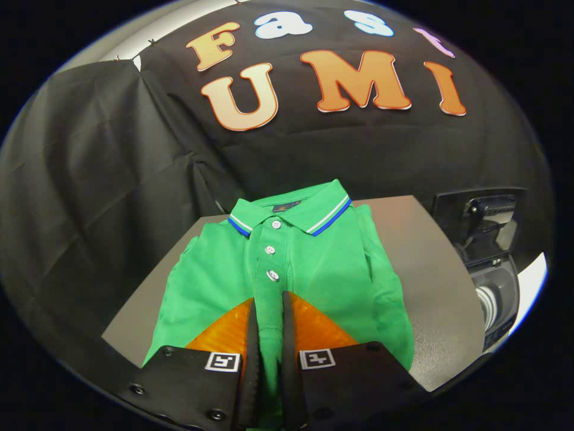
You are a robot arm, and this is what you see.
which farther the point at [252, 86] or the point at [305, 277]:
the point at [252, 86]
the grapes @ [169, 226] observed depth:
not visible
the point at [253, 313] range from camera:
10.9 cm
